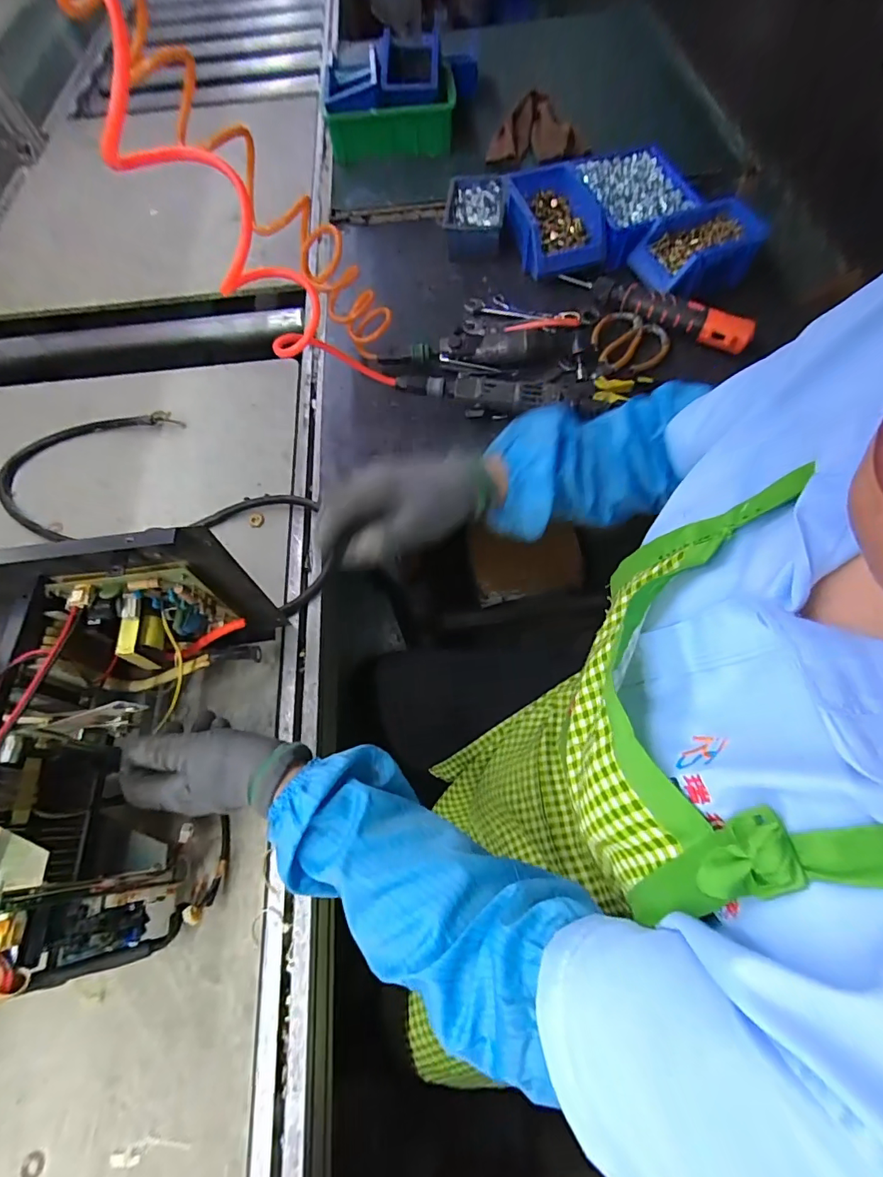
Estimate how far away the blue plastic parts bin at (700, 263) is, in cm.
67.9
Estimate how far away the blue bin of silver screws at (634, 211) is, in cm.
72.3
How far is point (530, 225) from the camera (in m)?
0.689
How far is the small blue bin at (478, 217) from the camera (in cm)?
76.7
